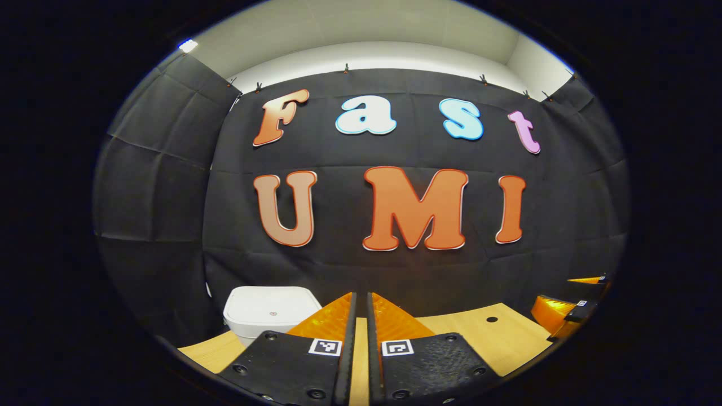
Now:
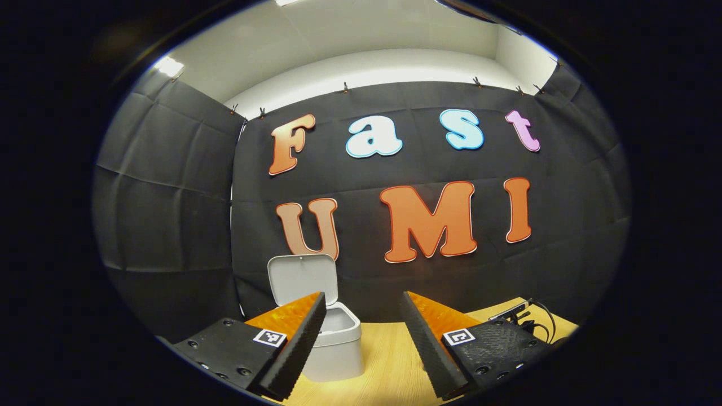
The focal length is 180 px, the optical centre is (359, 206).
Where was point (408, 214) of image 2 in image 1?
[393, 197]
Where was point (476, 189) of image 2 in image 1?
[470, 180]
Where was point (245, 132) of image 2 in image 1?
[238, 105]
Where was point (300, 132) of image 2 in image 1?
[291, 105]
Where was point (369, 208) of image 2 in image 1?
[351, 187]
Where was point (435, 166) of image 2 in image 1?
[428, 151]
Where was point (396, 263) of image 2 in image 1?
[375, 250]
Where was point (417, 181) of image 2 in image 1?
[407, 164]
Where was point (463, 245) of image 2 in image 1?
[450, 238]
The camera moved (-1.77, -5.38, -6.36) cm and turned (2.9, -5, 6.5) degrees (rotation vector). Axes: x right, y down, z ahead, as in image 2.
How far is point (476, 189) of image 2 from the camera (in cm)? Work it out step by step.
Match in image 1: (470, 180)
Lens distortion: too large to triangulate
Estimated depth ≈ 61.4 cm
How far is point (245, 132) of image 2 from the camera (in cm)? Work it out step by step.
Match in image 1: (238, 105)
Lens distortion: too large to triangulate
Estimated depth ≈ 105.0 cm
